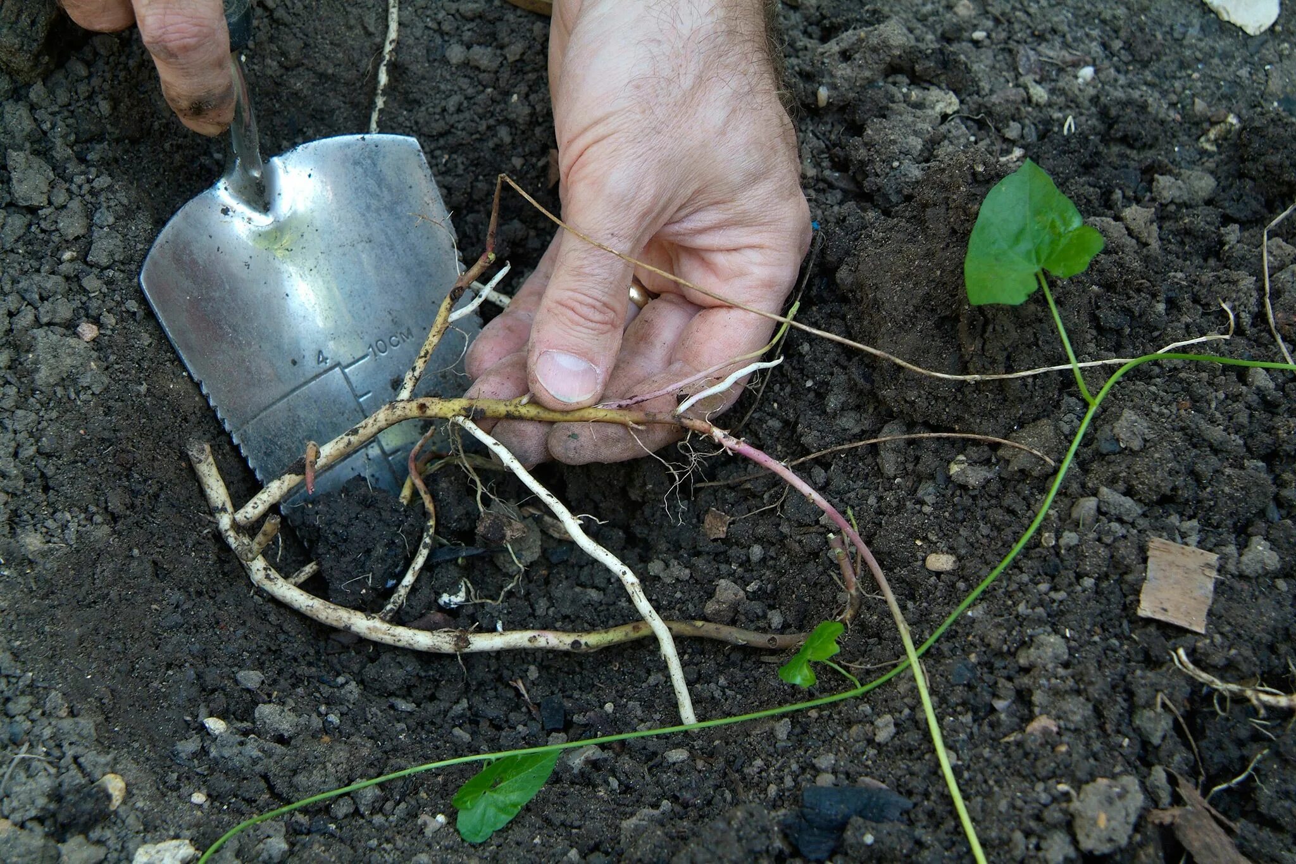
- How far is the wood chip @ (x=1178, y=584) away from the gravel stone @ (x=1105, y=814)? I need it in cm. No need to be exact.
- 8 centimeters
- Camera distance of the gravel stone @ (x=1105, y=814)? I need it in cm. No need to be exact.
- 34 centimeters
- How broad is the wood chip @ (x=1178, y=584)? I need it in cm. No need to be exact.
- 2 centimeters
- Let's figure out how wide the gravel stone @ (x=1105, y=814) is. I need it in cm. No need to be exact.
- 2 centimeters
